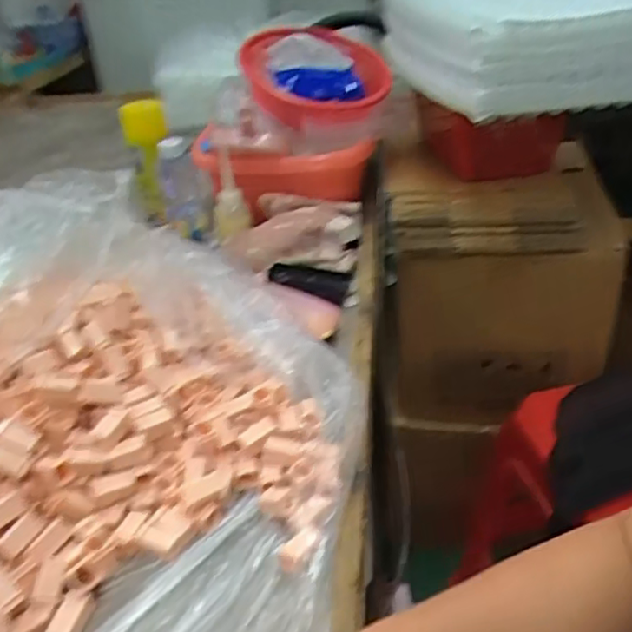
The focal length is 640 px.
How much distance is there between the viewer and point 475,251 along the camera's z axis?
0.879 meters

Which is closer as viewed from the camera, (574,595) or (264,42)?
(574,595)

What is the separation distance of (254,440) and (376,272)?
0.343m

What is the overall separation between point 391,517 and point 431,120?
0.659 meters

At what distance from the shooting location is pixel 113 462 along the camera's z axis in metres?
0.568

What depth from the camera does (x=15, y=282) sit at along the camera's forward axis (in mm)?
558

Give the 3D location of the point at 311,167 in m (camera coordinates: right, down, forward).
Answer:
(-0.007, -0.207, 0.896)

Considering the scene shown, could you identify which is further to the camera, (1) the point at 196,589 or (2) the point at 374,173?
(2) the point at 374,173

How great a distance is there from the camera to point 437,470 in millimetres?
1079

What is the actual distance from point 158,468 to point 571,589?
0.354 meters

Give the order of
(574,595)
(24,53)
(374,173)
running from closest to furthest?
(574,595) < (374,173) < (24,53)

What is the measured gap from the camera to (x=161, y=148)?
841mm

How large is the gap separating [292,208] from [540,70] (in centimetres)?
36.4

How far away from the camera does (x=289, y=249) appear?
0.848m

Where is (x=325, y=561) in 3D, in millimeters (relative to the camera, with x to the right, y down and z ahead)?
(7, 184, 482)

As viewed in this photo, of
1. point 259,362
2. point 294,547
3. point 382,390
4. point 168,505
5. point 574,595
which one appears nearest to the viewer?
point 574,595

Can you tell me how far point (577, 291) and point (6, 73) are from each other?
5.664ft

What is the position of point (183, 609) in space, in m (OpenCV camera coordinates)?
(-0.101, 0.225, 0.490)

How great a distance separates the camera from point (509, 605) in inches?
14.33

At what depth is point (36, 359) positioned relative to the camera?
0.632 meters

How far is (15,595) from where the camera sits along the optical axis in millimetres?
471

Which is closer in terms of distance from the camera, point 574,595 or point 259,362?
point 574,595

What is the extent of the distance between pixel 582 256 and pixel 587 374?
229 millimetres
